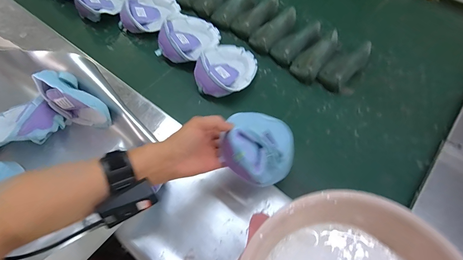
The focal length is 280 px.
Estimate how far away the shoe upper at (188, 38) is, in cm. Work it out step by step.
Edge pixels: (157, 38), (221, 38)
True size ≈ 16.5 cm
Size in the image = 221 − 157 = 64 px
Distance = focal length × true size ÷ size in the image = 280 × 16.5 ÷ 64 = 72.2 cm
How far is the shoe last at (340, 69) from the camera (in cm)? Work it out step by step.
Edge pixels: (323, 86), (369, 40)
True size ≈ 15.9 cm
Size in the image = √((369 − 323)² + (86 − 40)²) = 65 px
Distance = focal length × true size ÷ size in the image = 280 × 15.9 ÷ 65 = 68.5 cm
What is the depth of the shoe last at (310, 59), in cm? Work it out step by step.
Edge pixels: (335, 28), (298, 79)
True size ≈ 16.0 cm
Size in the image = √((335 − 298)² + (79 − 28)²) = 63 px
Distance = focal length × true size ÷ size in the image = 280 × 16.0 ÷ 63 = 71.1 cm
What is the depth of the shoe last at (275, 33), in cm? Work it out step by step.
Edge pixels: (253, 49), (295, 9)
True size ≈ 15.4 cm
Size in the image = √((295 − 253)² + (49 − 9)²) = 58 px
Distance = focal length × true size ÷ size in the image = 280 × 15.4 ÷ 58 = 74.3 cm
